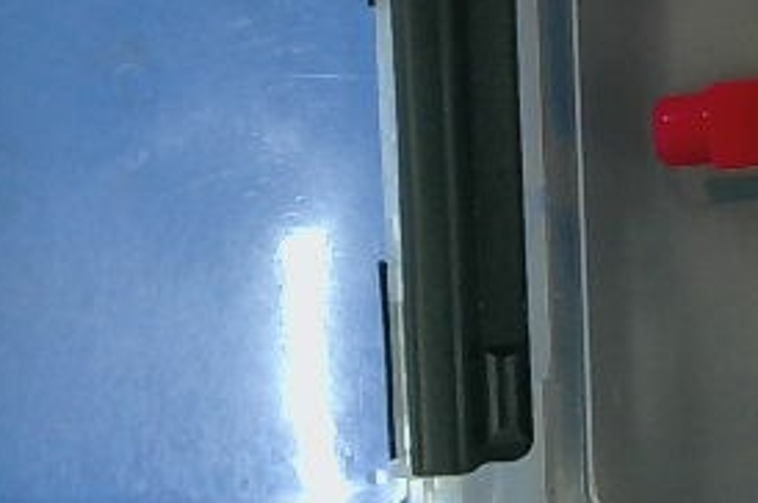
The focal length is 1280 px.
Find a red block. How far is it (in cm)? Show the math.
Position in the image: (734, 125)
Endpoints: (728, 81), (738, 166)
Size in the image = sqrt((738 - 728)^2 + (166 - 81)^2) = 86 px
True size: about 3.1 cm
Depth = focal length * true size / size in the image = 1280 * 3.1 / 86 = 46.1 cm
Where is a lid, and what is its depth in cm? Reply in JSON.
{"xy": [70, 17], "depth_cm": 50.7}
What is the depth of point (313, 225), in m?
0.507
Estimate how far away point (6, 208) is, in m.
0.511
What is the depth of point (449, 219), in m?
0.333
